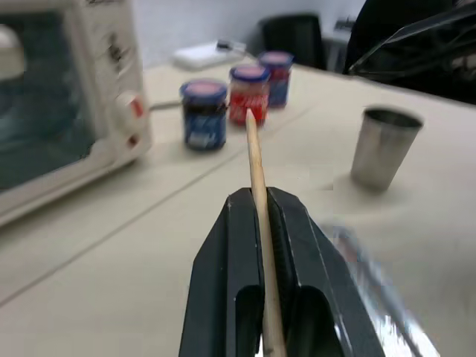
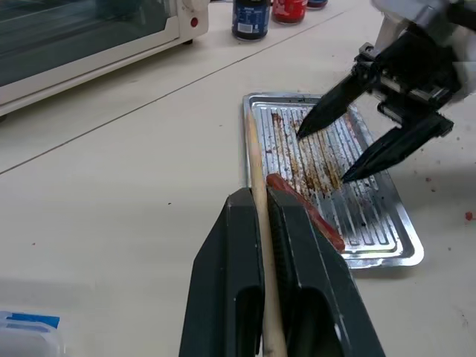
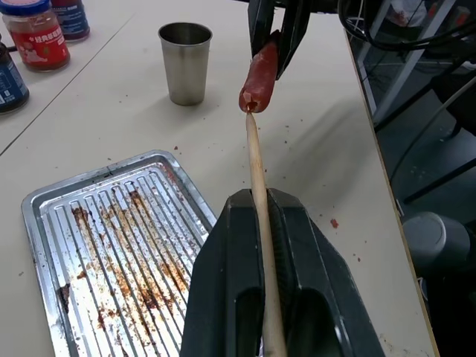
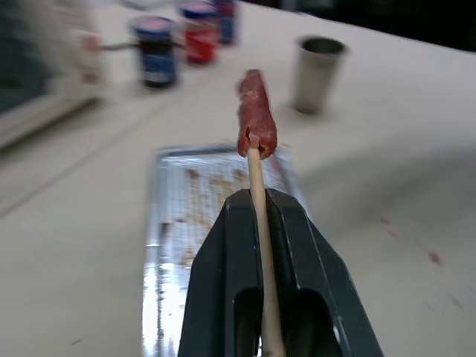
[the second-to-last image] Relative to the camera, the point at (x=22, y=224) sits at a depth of 23.6 cm.
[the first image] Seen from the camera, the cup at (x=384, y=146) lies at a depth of 31.3 cm.
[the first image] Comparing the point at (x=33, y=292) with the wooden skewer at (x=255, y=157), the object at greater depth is the point at (x=33, y=292).
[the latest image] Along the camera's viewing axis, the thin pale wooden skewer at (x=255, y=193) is 9.2 cm out.
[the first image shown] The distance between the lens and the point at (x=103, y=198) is 29.7 cm.
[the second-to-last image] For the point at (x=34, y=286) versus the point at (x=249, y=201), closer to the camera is the point at (x=249, y=201).
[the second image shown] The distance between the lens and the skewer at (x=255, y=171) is 10.6 cm.
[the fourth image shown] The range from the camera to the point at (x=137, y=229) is 23.4 cm.
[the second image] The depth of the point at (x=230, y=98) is 34.9 cm.
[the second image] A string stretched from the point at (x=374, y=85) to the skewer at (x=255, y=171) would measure 16.7 cm.
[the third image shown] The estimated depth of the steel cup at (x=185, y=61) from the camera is 33.4 cm.
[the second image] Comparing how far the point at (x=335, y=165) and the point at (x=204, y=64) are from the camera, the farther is the point at (x=204, y=64).
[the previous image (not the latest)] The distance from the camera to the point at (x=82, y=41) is 47.6 cm.
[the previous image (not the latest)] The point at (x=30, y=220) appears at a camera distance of 23.1 cm.
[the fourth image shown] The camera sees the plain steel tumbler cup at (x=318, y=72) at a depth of 35.2 cm.
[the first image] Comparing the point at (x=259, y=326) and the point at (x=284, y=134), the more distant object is the point at (x=284, y=134).
